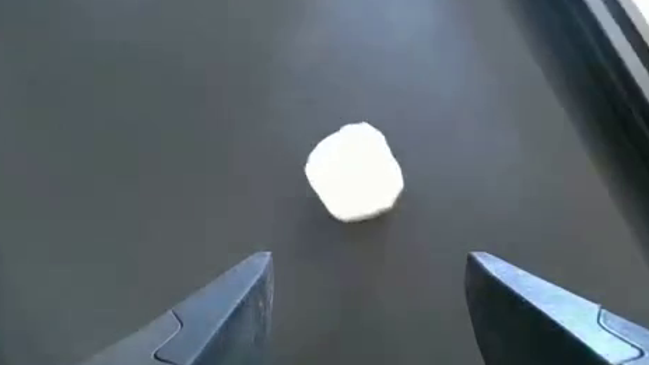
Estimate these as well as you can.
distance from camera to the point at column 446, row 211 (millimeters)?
176 millimeters.
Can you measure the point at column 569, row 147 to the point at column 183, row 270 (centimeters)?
16.2 centimeters.
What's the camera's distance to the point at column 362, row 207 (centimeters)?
17.4 centimeters.
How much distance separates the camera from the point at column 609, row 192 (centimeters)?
17.5 centimeters.
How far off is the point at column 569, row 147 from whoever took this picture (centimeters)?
18.3 centimeters.
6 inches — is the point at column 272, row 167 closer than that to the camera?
No.
